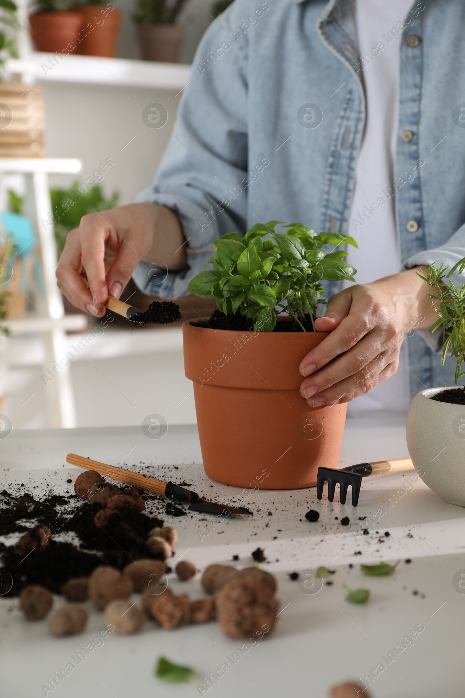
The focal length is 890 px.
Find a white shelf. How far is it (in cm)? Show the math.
Pixel: (102, 70)
Endpoints: (5, 66), (188, 76)
Apparent span = √((188 - 5)² + (76 - 66)²) = 183 px
Physical span ≈ 43.2 cm
Distance from the camera = focal length × physical span / apparent span = 890 × 43.2 / 183 = 210.1 cm
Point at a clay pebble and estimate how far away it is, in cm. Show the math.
Pixel: (108, 585)
Endpoints: (88, 590), (131, 581)
Apparent span = √((131 - 88)² + (590 - 581)²) = 44 px
Physical span ≈ 3.5 cm
Distance from the camera = focal length × physical span / apparent span = 890 × 3.5 / 44 = 70.8 cm
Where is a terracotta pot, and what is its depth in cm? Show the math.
Pixel: (258, 408)
Endpoints: (189, 323), (308, 487)
Apparent span = √((308 - 189)² + (487 - 323)²) = 203 px
Physical span ≈ 20.8 cm
Distance from the camera = focal length × physical span / apparent span = 890 × 20.8 / 203 = 91.2 cm
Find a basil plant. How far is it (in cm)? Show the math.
Pixel: (273, 274)
Endpoints: (188, 288), (357, 246)
Apparent span = √((357 - 188)² + (288 - 246)²) = 174 px
Physical span ≈ 17.7 cm
Distance from the camera = focal length × physical span / apparent span = 890 × 17.7 / 174 = 90.5 cm
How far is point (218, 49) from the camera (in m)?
1.361
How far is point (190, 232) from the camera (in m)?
1.276
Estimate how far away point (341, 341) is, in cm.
88.7
